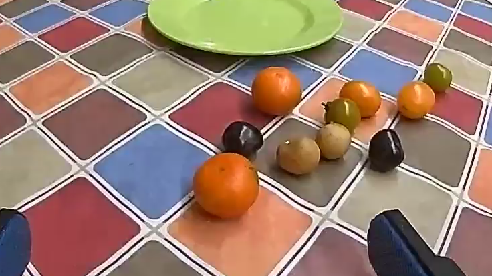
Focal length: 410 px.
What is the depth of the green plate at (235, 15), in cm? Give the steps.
Real size: about 21.8 cm
Edges: (148, 14), (341, 14)
Size in pixels = 341 - 148 = 193 px
Distance = focal length * real size / size in pixels = 410 * 21.8 / 193 = 46.3 cm
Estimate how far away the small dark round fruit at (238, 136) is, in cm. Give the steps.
Real size: about 2.8 cm
Edges: (223, 132), (262, 144)
Size in pixels = sqrt((262 - 223)^2 + (144 - 132)^2) = 41 px
Distance = focal length * real size / size in pixels = 410 * 2.8 / 41 = 28.0 cm
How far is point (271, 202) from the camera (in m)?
0.256
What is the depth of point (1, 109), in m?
0.343
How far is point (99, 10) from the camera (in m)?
0.513
